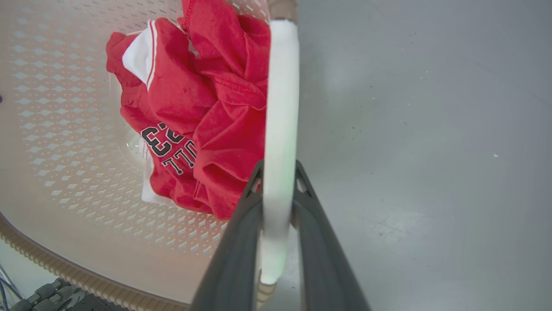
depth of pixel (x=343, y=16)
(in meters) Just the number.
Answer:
0.236
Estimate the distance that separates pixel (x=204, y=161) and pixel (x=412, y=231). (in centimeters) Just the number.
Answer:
28.1
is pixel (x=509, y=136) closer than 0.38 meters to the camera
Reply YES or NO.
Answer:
YES
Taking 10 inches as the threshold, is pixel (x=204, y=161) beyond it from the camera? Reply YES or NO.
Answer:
NO
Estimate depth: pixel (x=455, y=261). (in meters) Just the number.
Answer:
0.273
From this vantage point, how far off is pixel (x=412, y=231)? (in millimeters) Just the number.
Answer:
279
